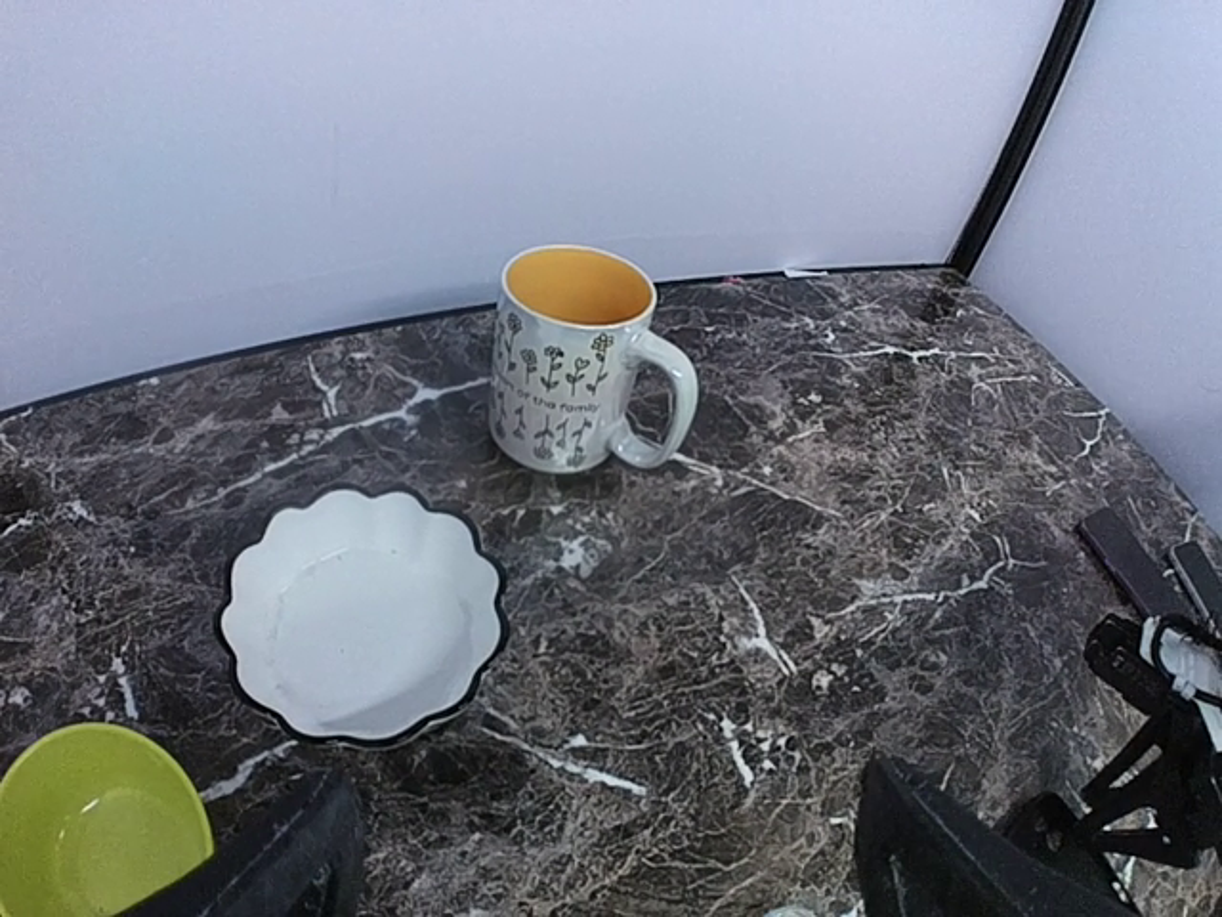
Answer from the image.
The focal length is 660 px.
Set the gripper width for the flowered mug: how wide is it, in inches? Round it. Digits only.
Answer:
4
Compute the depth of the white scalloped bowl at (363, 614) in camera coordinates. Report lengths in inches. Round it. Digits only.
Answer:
12
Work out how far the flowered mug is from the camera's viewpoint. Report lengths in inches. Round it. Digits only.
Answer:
13
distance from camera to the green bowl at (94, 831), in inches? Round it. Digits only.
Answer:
8
